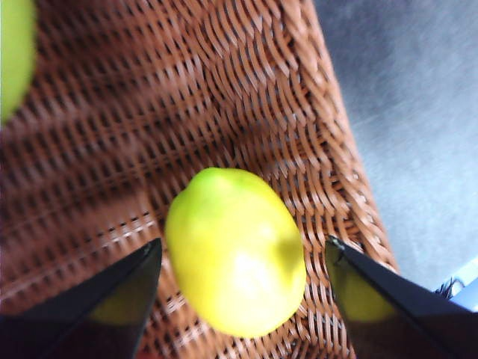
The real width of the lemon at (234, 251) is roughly 5.4 cm.
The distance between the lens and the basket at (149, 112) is 16.4 cm.
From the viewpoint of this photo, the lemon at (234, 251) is 12.2 cm away.
